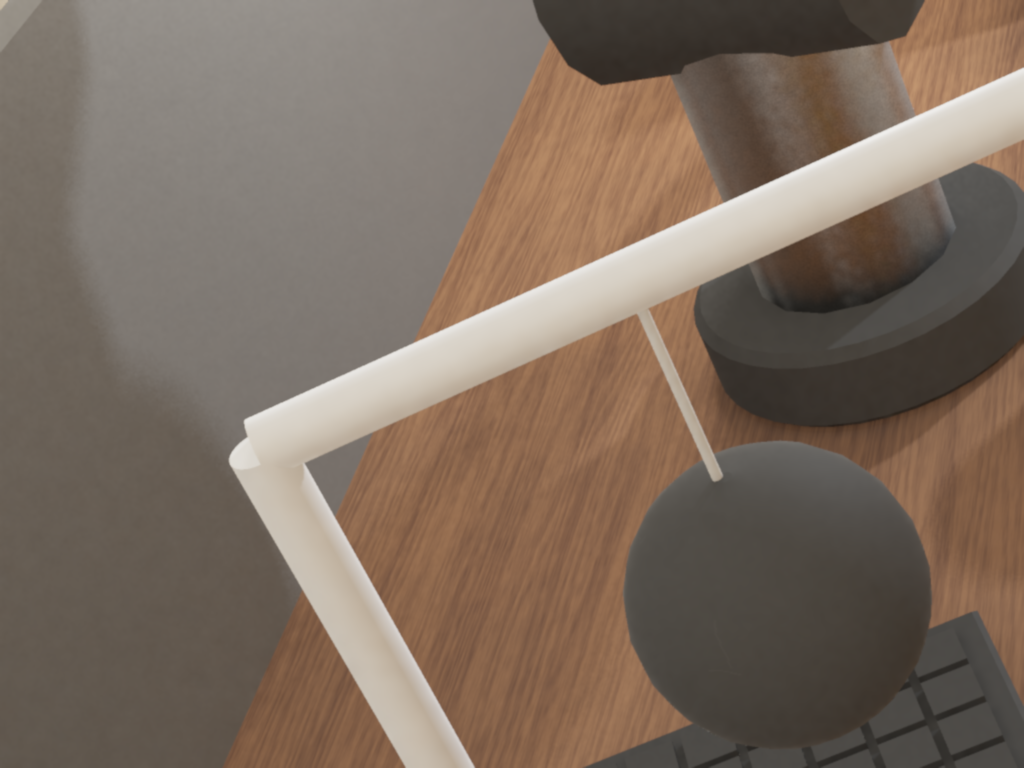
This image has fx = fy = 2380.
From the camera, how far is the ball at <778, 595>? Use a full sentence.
The ball at <778, 595> sits 41 centimeters from the camera.

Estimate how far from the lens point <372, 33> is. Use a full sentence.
From the lens, point <372, 33> is about 109 centimeters away.

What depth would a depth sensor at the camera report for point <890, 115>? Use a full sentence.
The distance from the camera to point <890, 115> is 85 centimeters.

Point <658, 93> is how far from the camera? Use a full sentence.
From the lens, point <658, 93> is about 117 centimeters away.

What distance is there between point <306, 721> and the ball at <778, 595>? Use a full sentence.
The estimated distance from the ball at <778, 595> to point <306, 721> is 48 centimeters.

